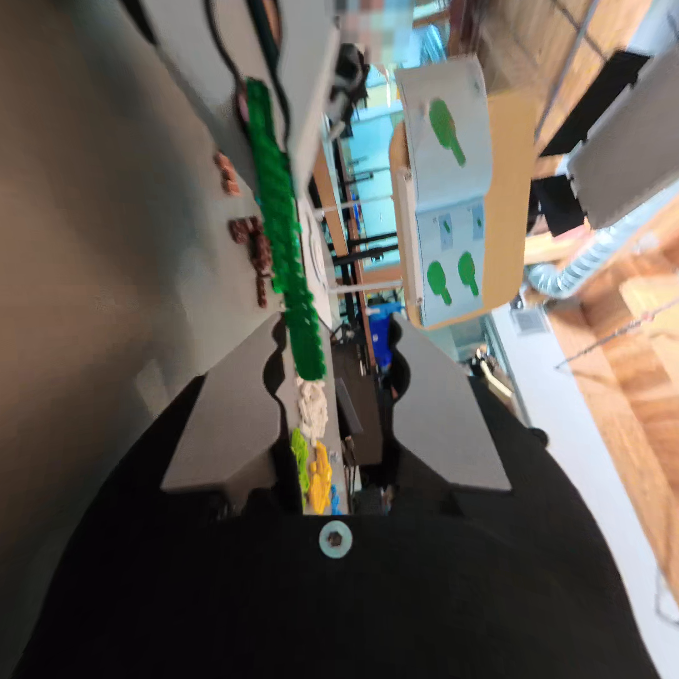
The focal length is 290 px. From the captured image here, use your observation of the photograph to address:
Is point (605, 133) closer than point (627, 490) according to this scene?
Yes

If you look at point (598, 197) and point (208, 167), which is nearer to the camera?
point (208, 167)

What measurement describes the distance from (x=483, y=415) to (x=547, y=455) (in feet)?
0.052

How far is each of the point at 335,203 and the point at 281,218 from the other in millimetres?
554

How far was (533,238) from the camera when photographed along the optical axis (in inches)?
114.03

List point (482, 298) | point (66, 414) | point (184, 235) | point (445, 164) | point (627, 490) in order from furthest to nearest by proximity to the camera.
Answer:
point (627, 490), point (482, 298), point (445, 164), point (184, 235), point (66, 414)

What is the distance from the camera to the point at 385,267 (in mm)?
3051

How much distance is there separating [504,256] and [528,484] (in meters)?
0.552

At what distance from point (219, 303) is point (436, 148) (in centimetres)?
40.5

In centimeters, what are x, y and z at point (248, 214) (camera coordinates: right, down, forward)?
(-7.4, -10.3, 23.4)

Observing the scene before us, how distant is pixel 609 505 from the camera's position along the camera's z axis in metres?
3.072

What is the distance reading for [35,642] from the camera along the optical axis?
0.042m

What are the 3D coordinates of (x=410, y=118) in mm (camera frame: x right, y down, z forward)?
(96, -302, 390)

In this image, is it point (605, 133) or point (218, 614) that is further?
point (605, 133)

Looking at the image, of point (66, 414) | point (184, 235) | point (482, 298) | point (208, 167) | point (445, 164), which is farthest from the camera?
point (482, 298)

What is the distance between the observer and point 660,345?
2.389 m

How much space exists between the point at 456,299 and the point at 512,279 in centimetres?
12.1

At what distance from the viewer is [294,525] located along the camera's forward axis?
5.2 centimetres

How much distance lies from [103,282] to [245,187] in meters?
0.180

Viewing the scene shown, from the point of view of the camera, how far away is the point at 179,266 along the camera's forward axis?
136 mm

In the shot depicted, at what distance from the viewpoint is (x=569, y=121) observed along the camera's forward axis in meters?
0.617

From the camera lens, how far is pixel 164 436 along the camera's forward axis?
0.239 ft

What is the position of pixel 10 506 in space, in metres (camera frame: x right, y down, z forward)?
(-0.073, 0.037, 0.064)
